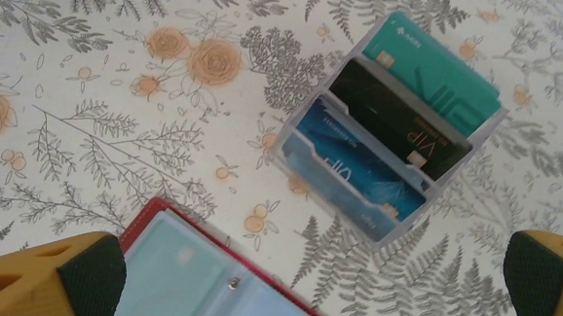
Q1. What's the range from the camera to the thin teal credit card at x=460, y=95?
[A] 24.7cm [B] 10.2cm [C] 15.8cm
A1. A

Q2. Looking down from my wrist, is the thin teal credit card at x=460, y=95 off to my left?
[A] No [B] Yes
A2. A

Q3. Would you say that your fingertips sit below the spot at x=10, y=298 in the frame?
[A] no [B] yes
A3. A

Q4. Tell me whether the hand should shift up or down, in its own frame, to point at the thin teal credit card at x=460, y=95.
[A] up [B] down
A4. B

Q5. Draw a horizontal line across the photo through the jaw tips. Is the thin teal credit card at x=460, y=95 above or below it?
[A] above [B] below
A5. A

